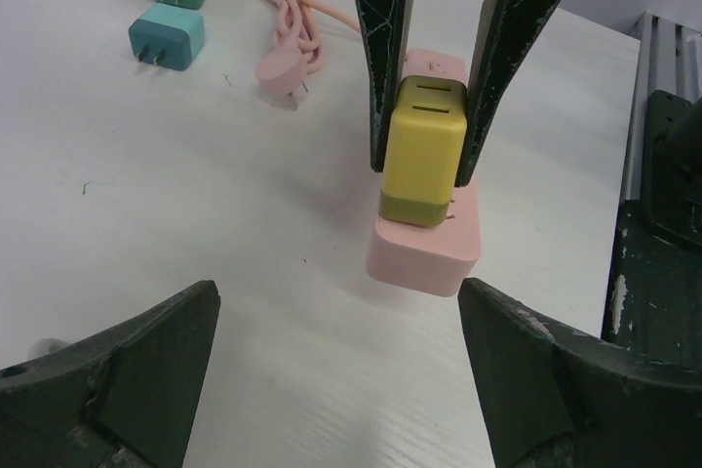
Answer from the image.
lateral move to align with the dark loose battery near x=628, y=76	Not in view.
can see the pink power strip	True.
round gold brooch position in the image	Round gold brooch not visible.
